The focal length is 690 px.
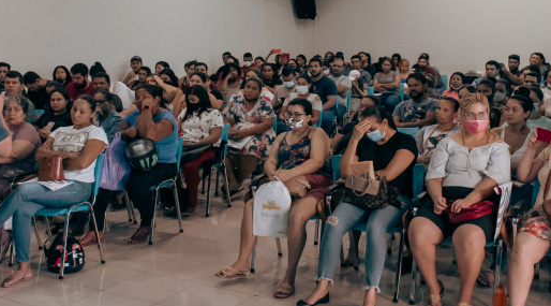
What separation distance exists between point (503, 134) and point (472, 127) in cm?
91

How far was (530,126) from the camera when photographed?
5.66m

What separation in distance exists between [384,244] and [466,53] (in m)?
11.9

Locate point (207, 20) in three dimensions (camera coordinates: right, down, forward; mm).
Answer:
(-1310, -2537, 13125)

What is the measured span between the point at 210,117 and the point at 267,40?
890cm

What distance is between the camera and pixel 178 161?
583 centimetres

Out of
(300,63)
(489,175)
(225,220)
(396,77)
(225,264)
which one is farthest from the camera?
(300,63)

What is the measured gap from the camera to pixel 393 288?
15.0 feet

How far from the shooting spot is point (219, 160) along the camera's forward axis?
261 inches

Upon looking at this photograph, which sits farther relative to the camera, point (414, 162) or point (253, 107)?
point (253, 107)

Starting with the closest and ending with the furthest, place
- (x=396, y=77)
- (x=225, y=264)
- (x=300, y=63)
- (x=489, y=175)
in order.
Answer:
1. (x=489, y=175)
2. (x=225, y=264)
3. (x=396, y=77)
4. (x=300, y=63)

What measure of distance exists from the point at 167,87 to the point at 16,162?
3.16 meters

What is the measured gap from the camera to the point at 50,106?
630 cm

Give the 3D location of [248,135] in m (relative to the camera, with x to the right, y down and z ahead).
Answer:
(-0.26, -0.16, 6.49)

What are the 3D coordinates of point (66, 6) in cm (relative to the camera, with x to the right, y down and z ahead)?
(-316, -221, 1021)

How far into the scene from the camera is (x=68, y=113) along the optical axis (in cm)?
627

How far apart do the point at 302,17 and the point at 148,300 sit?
1272 centimetres

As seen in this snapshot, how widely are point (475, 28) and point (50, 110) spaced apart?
1091 centimetres

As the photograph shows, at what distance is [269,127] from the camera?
6526 millimetres

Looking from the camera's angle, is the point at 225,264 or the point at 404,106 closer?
the point at 225,264

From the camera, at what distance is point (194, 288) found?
4532mm

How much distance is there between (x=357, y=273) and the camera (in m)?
4.85

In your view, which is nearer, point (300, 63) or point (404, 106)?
point (404, 106)
